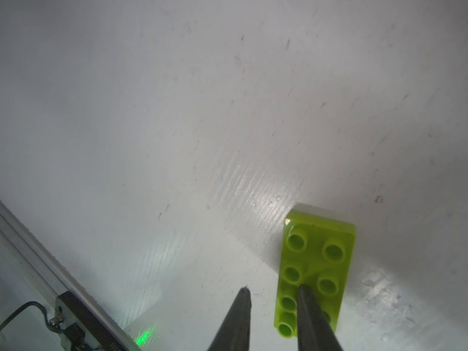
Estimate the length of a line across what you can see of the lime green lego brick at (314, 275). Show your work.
Physical span ≈ 3.0 cm
Edges: (279, 272), (346, 279)
Span in pixels = √((346 - 279)² + (279 - 272)²) = 67 px
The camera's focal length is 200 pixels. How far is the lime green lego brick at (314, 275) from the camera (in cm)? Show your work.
Distance = focal length · physical span / span in pixels = 200 · 3.0 / 67 = 9.0 cm
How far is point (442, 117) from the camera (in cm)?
7.0
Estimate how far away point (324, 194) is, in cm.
9.1
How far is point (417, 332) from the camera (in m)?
0.090
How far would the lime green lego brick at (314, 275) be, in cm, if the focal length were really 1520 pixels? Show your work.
Distance = focal length · physical span / span in pixels = 1520 · 3.0 / 67 = 68.1 cm
